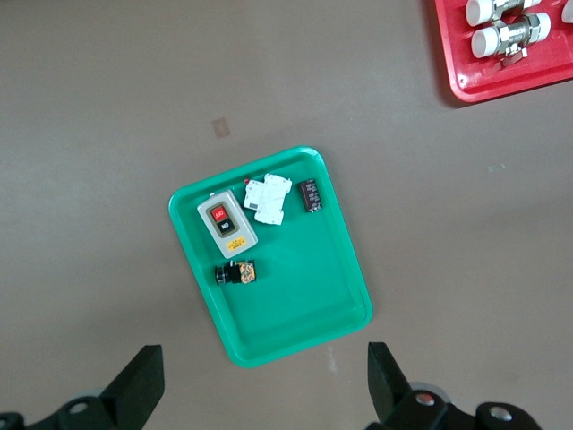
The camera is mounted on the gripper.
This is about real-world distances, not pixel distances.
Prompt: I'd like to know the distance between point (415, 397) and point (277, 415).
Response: 634 mm

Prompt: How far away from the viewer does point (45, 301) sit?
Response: 598 mm

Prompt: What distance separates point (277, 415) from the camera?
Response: 652 mm

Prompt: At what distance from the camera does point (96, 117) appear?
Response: 555 mm

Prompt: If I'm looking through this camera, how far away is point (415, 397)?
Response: 105 mm

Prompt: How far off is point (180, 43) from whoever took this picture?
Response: 543 mm

